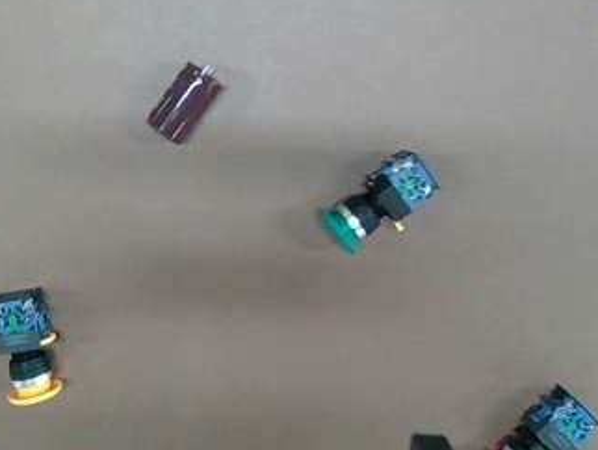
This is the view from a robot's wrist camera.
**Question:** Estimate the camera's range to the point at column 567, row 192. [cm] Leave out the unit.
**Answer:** 53.5

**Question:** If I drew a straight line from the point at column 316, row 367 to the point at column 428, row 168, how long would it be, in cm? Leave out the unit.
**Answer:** 17.0

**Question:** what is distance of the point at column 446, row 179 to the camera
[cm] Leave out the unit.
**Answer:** 52.6

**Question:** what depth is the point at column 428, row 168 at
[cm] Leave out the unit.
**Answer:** 52.4

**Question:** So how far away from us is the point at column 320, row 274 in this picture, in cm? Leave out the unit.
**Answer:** 53.5

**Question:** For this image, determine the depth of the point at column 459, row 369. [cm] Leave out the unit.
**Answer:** 55.9

